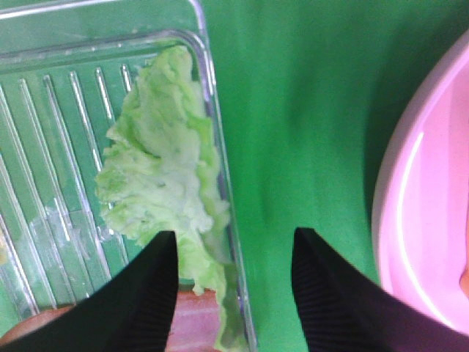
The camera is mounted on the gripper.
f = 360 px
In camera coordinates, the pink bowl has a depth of 6 inches.
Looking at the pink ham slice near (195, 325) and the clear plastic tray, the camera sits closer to the clear plastic tray.
